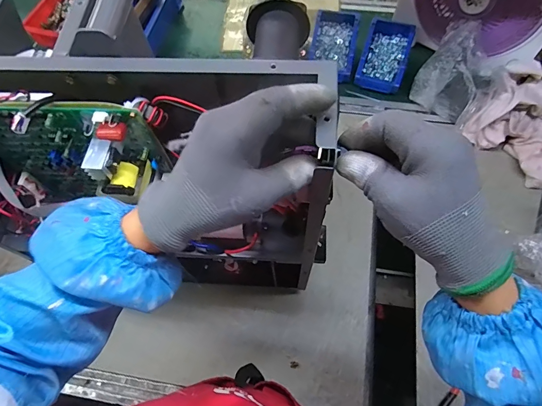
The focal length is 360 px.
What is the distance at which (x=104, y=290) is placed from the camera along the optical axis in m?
0.255

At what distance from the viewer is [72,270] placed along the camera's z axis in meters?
0.255

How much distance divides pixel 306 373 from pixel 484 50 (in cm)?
77.3

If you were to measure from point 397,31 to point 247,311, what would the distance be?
0.744 m

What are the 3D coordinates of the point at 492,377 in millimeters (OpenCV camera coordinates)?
(144, 114, 236)

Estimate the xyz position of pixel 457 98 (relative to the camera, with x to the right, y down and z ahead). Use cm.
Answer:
(39.4, -22.2, 76.5)

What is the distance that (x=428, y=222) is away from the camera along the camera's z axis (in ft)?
0.754

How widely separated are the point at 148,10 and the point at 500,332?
99.3 cm

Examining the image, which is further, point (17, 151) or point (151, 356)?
point (151, 356)

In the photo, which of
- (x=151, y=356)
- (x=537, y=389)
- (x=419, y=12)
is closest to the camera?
(x=537, y=389)

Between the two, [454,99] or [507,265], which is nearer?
[507,265]

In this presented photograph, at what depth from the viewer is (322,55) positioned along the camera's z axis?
86.0 cm

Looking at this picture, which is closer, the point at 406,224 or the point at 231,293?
the point at 406,224

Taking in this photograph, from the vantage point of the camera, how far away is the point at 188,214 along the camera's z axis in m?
0.251

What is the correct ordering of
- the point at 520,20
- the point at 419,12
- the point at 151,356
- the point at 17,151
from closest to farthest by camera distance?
the point at 17,151 < the point at 151,356 < the point at 520,20 < the point at 419,12

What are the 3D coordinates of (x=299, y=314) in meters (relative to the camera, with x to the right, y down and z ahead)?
(0.050, 0.200, 0.650)

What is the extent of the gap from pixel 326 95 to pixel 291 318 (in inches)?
19.46

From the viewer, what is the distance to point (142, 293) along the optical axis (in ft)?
0.891

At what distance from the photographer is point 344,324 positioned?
2.105 ft

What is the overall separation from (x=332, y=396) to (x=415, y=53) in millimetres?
830

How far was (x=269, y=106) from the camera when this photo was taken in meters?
0.230

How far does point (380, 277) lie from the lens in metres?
0.946
